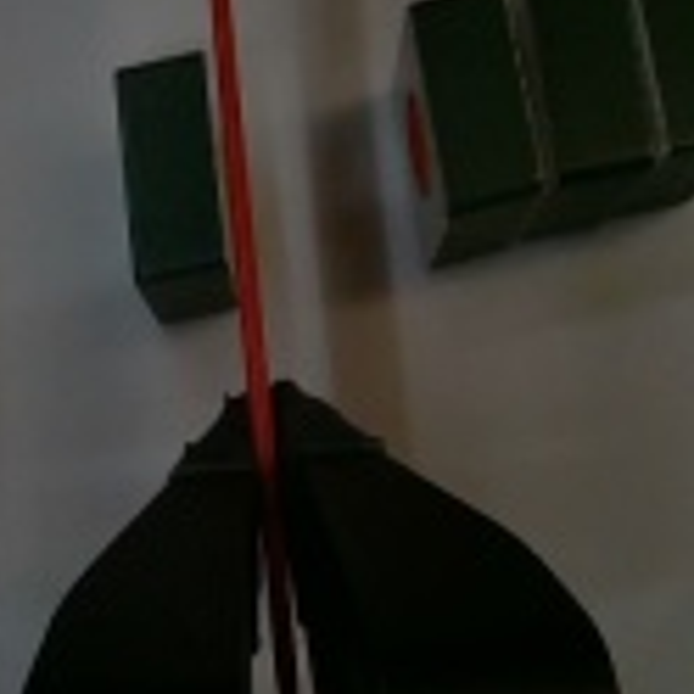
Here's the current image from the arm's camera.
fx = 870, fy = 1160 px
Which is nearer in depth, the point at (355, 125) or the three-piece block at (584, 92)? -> the three-piece block at (584, 92)
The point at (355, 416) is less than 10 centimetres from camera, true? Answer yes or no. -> no
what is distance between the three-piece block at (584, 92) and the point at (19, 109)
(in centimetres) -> ~11.7 centimetres
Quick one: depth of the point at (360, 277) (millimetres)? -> ~180 millimetres
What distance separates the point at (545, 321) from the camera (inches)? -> ~7.0 inches
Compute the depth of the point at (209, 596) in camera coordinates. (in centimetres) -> ~8.5 centimetres
